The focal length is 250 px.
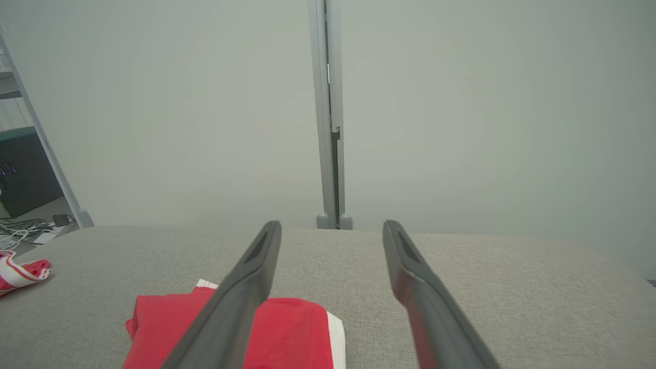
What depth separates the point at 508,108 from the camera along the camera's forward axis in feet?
1.926

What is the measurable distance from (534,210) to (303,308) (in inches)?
29.16

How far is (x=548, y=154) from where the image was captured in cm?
60.9

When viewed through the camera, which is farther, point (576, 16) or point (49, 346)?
point (576, 16)

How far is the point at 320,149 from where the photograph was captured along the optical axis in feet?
2.359

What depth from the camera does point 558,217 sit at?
67.0 cm

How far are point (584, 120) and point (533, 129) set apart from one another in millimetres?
110

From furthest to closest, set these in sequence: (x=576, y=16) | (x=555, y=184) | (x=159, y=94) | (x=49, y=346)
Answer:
(x=159, y=94)
(x=555, y=184)
(x=576, y=16)
(x=49, y=346)

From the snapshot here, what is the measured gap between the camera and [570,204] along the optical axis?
0.649 m

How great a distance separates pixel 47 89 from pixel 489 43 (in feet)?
4.205

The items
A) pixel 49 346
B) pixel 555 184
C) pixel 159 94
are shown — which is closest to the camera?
pixel 49 346

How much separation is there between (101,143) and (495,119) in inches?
46.74

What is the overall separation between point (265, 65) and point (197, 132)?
29.2cm

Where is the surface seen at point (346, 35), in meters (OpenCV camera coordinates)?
(0.044, -0.398, 0.587)

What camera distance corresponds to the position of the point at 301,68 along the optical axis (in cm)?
63.6

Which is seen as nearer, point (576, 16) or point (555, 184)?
point (576, 16)

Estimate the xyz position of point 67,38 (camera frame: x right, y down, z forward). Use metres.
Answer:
(-0.760, -0.490, 0.693)

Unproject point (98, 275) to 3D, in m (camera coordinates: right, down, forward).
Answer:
(-0.341, 0.106, 0.368)

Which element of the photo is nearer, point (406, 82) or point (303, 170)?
point (406, 82)

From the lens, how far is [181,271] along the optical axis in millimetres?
364

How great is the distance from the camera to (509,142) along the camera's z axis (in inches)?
24.27

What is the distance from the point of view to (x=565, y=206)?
0.654 metres

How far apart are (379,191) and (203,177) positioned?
56.4 centimetres
